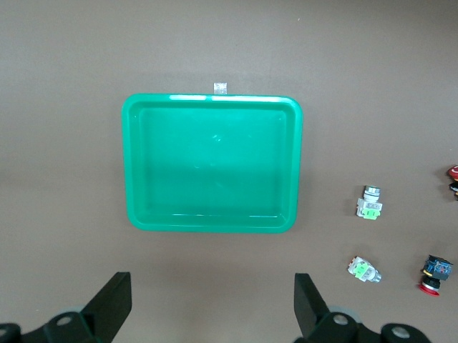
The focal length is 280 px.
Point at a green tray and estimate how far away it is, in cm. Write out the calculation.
Location: (132, 163)
Edge pixels: (124, 162), (299, 164)
Span in pixels = √((299 - 124)² + (164 - 162)²) = 175 px
True span ≈ 33.1 cm
Depth = focal length × true span / span in pixels = 280 × 33.1 / 175 = 53.0 cm
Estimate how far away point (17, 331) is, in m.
0.097
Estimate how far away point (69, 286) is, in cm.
61.4
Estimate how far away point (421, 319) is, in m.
0.626
